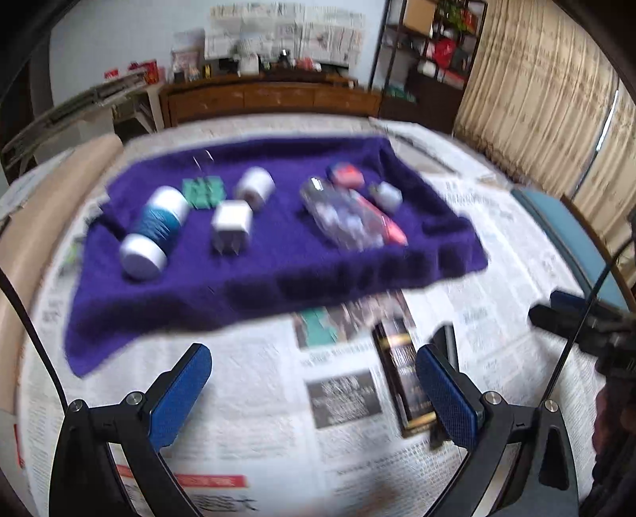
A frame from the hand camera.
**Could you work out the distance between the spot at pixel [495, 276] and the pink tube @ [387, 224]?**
Close to 13.8 centimeters.

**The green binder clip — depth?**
20.7 centimeters from the camera.

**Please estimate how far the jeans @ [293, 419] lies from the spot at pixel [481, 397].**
I can't see the jeans here.

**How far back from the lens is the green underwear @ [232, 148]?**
I don't see any green underwear in this image.

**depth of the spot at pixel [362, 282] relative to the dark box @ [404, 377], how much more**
By about 3.1 centimeters.

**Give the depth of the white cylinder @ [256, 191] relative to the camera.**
19.6 centimeters from the camera.

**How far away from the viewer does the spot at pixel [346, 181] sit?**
The spot at pixel [346, 181] sits about 24.2 centimeters away.

